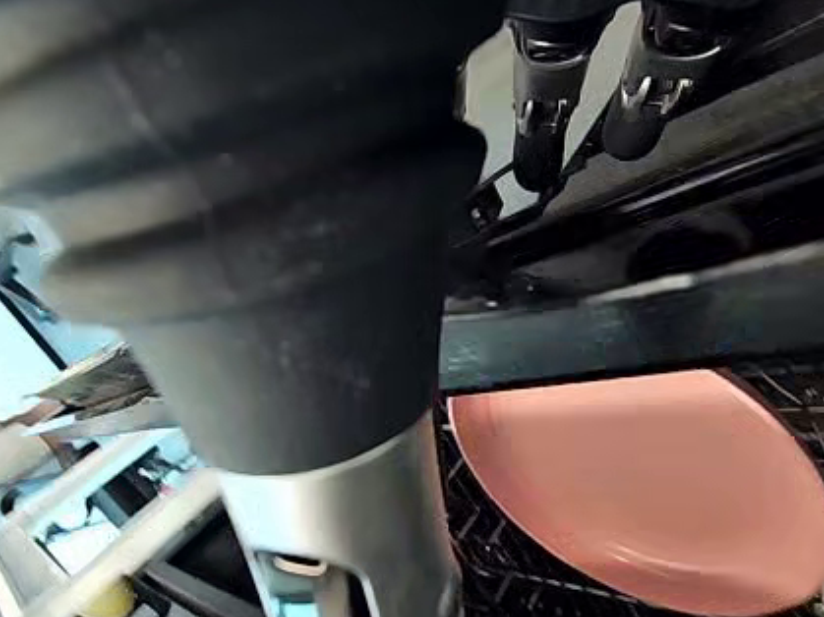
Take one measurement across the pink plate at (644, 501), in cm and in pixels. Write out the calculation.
Actual size ≈ 18.0 cm
Edges: (507, 516), (820, 483)
Size in the image = √((820 - 507)² + (516 - 483)²) = 315 px
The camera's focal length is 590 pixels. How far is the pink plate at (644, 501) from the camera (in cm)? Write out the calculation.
Depth = focal length · actual size / size in the image = 590 · 18.0 / 315 = 33.7 cm
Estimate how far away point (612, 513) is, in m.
0.361
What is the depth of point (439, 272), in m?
0.053
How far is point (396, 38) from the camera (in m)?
0.042
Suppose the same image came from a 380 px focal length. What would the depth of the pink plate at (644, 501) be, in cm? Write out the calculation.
Depth = focal length · actual size / size in the image = 380 · 18.0 / 315 = 21.7 cm
